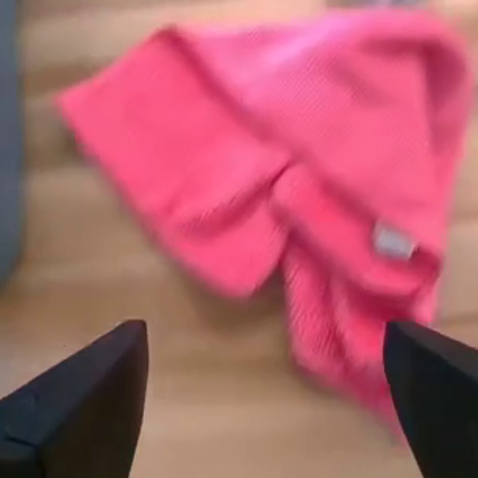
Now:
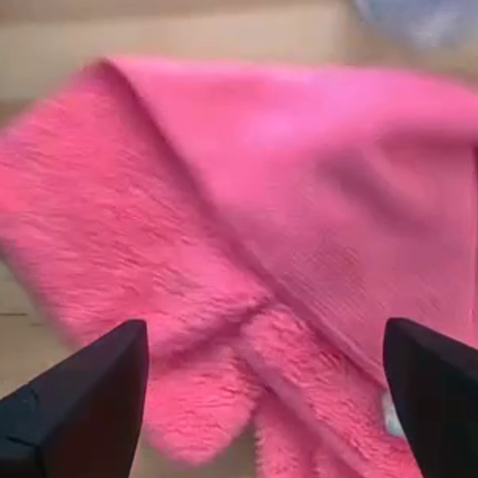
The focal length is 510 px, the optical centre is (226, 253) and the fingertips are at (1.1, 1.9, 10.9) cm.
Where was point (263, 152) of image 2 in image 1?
[277, 66]
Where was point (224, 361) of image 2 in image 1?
[258, 217]
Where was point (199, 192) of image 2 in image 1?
[234, 104]
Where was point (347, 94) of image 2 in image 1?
[332, 27]
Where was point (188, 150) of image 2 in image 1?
[224, 77]
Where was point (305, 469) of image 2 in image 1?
[323, 293]
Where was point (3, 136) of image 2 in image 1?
[97, 81]
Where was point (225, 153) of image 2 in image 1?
[251, 74]
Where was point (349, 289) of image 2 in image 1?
[345, 151]
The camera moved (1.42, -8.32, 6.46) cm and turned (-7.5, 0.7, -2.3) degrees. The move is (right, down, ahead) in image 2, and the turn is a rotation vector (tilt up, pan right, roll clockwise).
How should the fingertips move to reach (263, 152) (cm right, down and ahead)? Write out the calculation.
Same point in image 1: (277, 66)
Lens distortion: small
Corrected for the turn = (277, 66) rotated by (7.5, -0.7, 2.3) degrees = (283, -11)
Parallax in y = -11 - 152 = -163 px
Pixels from centre = -11 - 253 = -264 px
Depth = (focal length * move down - pixels from centre * move ahead) / parallax = (510 * (-8.32) - (-264) * 6.46) / (-163) = (-4243.2 - (-1705.44)) / (-163) = -2537.76 / (-163) = 15.6 cm
Right of the camera = (x - centre x) * depth / focal length = (263 - 226) * 15.6 / 510 = 1.1 cm
Down from the camera = (y - centre y) * depth / focal length = (152 - 253) * 15.6 / 510 = -3.1 cm
Offset = (right, down, depth) - fingertips = (1.1, -3.1, 15.6) - (1.1, 1.9, 10.9) = (0.0, -5.0, 4.7) cm
If I closed now, would that point be between the fingertips? no
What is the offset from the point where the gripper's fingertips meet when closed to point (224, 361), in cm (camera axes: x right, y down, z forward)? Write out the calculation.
Same point in image 1: (258, 217)
Lens distortion: small
Corrected for the turn = (258, 217) rotated by (7.5, -0.7, 2.3) degrees = (255, 150)
Parallax in y = 150 - 361 = -211 px
Pixels from centre = 150 - 253 = -103 px
Depth = (focal length * move down - pixels from centre * move ahead) / parallax = (510 * (-8.32) - (-103) * 6.46) / (-211) = (-4243.2 - (-665.38)) / (-211) = -3577.82 / (-211) = 17.0 cm
Right of the camera = (x - centre x) * depth / focal length = (224 - 226) * 17.0 / 510 = -0.1 cm
Down from the camera = (y - centre y) * depth / focal length = (361 - 253) * 17.0 / 510 = 3.6 cm
Offset = (right, down, depth) - fingertips = (-0.1, 3.6, 17.0) - (1.1, 1.9, 10.9) = (-1.2, 1.7, 6.1) cm
If I closed now, would that point be between the fingertips? no
